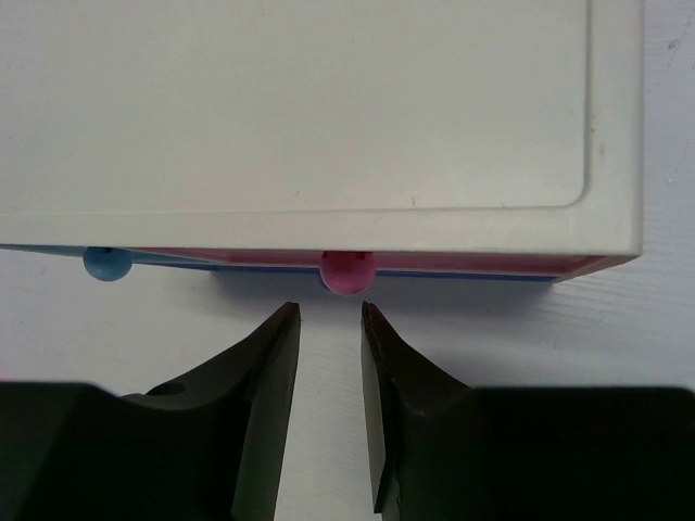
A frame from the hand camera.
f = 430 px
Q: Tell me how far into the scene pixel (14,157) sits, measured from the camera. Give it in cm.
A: 14.5
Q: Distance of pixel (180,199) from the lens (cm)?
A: 11.6
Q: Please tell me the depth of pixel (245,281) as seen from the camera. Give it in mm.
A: 298
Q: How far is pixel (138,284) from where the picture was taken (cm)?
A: 33.3
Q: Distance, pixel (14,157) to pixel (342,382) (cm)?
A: 19.9
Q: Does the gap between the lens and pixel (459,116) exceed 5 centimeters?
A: Yes.
